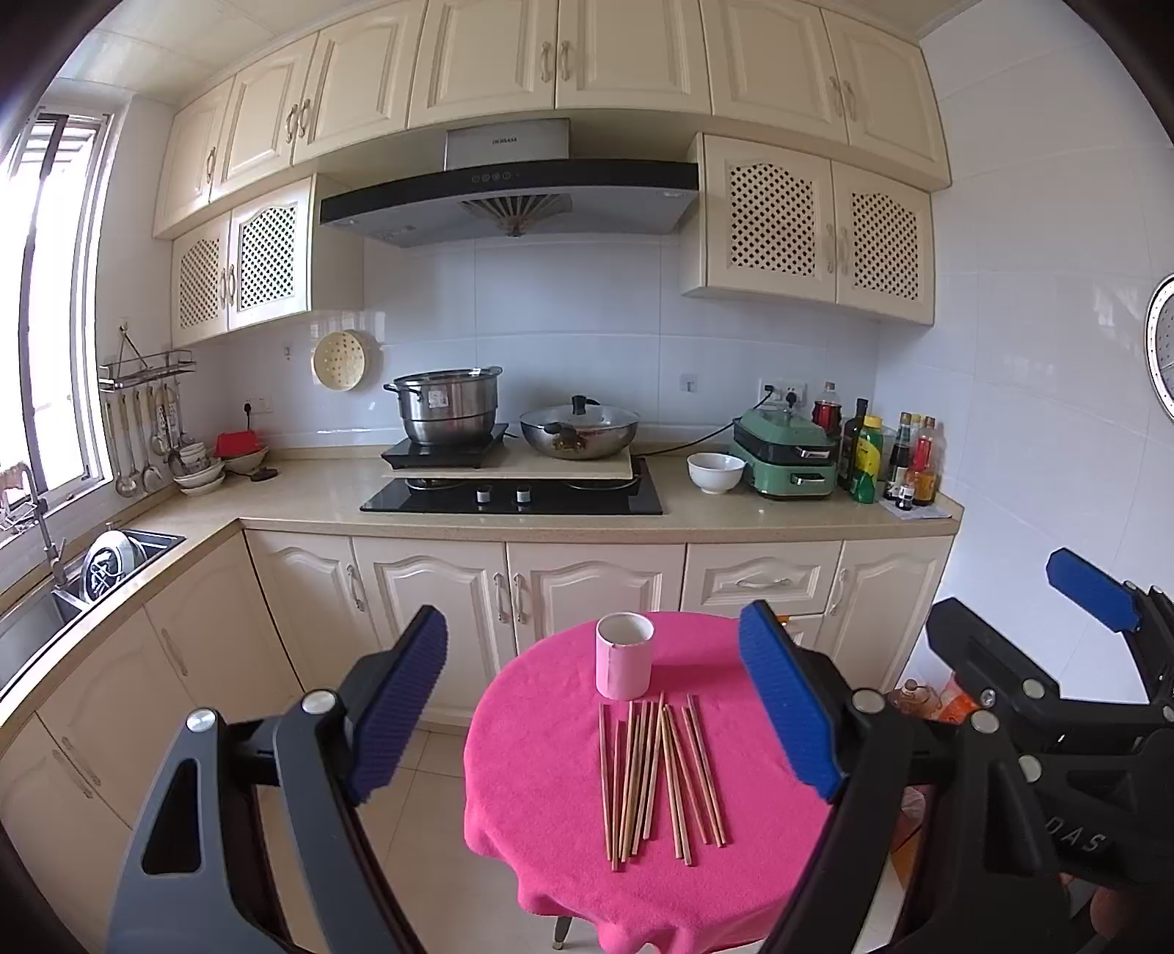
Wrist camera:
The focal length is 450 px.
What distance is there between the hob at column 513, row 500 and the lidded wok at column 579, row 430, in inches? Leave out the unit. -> 9.6
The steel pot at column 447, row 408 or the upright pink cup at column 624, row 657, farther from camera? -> steel pot
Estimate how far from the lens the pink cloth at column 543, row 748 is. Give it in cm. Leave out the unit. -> 52.7
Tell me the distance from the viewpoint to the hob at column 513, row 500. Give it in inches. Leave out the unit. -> 44.5
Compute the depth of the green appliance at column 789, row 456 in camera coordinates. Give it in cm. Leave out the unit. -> 106.1
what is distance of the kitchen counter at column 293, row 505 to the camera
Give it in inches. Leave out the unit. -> 42.8
